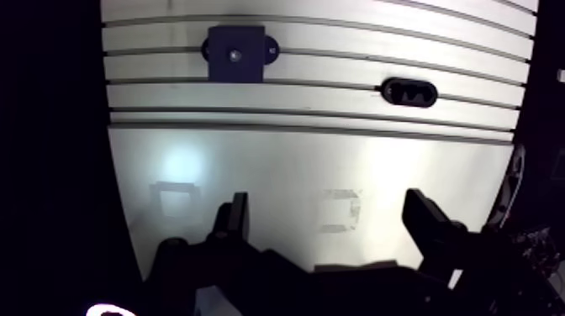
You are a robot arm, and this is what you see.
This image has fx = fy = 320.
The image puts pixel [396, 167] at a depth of 21.9 inches.
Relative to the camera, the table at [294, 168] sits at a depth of 22.0 inches.
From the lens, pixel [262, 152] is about 21.4 inches away.
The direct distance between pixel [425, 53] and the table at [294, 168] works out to 11.9 inches.
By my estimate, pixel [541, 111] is 56.8 inches from the camera.
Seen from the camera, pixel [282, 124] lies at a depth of 21.0 inches.
